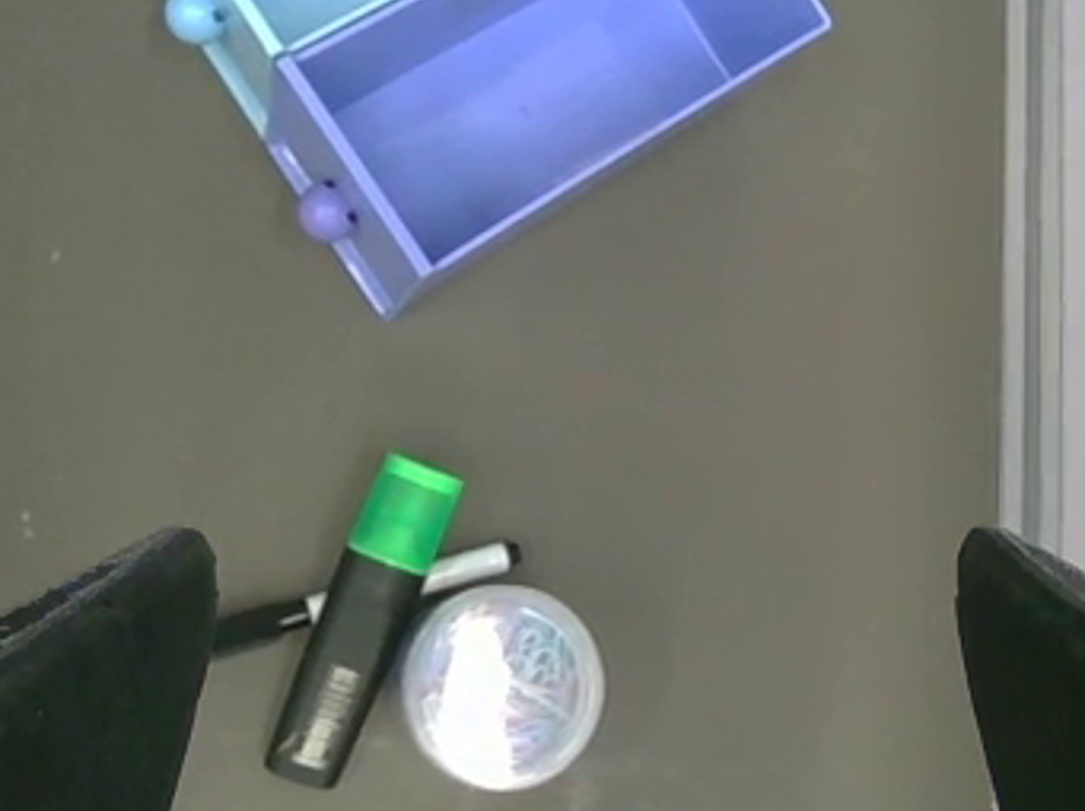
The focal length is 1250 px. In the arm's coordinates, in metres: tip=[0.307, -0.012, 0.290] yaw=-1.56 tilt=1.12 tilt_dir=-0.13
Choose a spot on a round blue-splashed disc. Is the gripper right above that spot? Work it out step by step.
Round blue-splashed disc: pixel (504, 682)
Spot straight below the gripper: (363, 626)
Gap right in the picture ≈ 0.038 m
Gap up in the picture ≈ -0.016 m
Picture right, in the arm's axes = (cos(yaw), sin(yaw)) = (cos(-1.56), sin(-1.56)) = (0.011, -1.000)
Picture up, in the arm's axes = (-sin(yaw), cos(yaw)) = (1.000, 0.011)
Move = gap right × picture right + gap up × picture up = 0.038 × (0.011, -1.000) + (-0.016) × (1.000, 0.011) = (-0.016, -0.038) m
New position = tip + move = (0.307, -0.012) + (-0.016, -0.038) = (0.291, -0.050) m
Distance to move = √((-0.016)² + (-0.038)²) = 0.041 m
Lined up (within 0.02 m)? 0.041 ≥ 0.02, so no
